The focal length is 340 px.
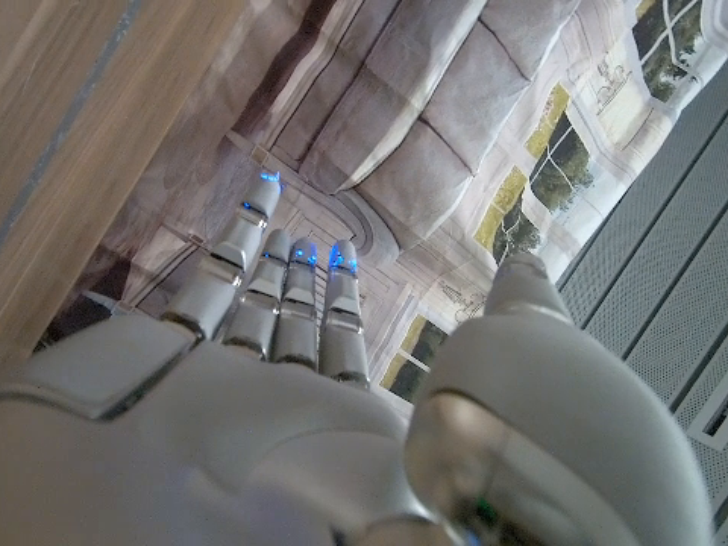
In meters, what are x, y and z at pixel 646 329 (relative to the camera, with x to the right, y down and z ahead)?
(1.019, 0.195, 1.341)

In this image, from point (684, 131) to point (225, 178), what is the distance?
204.4 cm

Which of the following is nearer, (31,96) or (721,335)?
(31,96)

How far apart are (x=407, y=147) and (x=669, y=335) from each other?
4.167 ft

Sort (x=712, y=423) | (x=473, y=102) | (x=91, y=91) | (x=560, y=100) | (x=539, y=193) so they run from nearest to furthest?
1. (x=91, y=91)
2. (x=473, y=102)
3. (x=560, y=100)
4. (x=539, y=193)
5. (x=712, y=423)

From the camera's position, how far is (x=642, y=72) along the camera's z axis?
31.81 inches

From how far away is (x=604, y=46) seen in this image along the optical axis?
727mm

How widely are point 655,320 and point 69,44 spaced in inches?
67.24

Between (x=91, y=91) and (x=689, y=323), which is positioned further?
(x=689, y=323)

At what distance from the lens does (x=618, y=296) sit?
1.48 meters

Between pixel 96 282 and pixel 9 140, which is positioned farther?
pixel 96 282

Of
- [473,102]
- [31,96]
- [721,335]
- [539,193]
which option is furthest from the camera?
[721,335]

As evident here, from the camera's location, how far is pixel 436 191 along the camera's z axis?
0.61 m

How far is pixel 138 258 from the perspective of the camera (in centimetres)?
53.6

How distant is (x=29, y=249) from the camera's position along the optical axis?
1.081 ft

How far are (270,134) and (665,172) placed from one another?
6.023 ft

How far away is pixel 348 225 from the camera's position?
0.64 m

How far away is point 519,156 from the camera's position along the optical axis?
0.67m

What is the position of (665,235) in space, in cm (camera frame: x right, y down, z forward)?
(118.6, -13.3, 148.5)

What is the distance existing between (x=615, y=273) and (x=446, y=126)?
4.356 feet

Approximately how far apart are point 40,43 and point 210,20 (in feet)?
0.91

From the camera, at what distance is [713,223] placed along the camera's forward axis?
1.39 meters

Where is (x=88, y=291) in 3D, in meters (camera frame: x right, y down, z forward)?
(-0.470, 0.030, 0.525)
